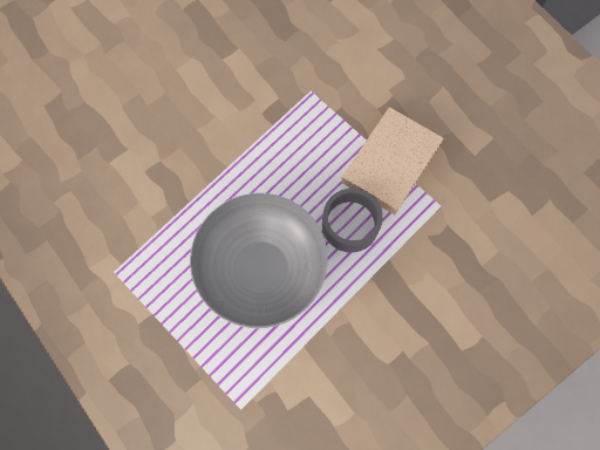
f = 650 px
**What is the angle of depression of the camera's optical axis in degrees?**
74

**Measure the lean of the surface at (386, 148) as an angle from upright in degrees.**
90

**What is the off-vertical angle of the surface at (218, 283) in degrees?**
59

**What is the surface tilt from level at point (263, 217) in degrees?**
36

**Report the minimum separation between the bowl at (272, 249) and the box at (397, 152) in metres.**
0.093

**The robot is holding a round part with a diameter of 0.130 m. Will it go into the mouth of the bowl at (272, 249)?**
Yes

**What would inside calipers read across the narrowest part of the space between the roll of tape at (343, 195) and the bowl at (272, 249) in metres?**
0.013

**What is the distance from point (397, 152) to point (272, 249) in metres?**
0.253

